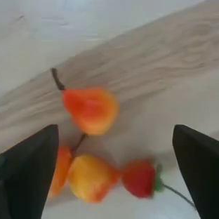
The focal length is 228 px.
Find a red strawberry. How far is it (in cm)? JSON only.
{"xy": [140, 178], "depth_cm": 15.1}
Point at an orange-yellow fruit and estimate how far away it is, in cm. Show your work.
Position in the image: (87, 177)
Endpoints: (69, 168), (110, 189)
Span in the image = √((110 − 69)² + (189 − 168)²) = 46 px
Physical span ≈ 3.0 cm
Depth = focal length × physical span / span in the image = 228 × 3.0 / 46 = 14.9 cm
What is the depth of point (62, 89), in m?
0.155
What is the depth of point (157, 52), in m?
0.152
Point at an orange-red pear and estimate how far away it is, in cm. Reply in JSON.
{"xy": [90, 109], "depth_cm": 13.8}
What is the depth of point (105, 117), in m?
0.140
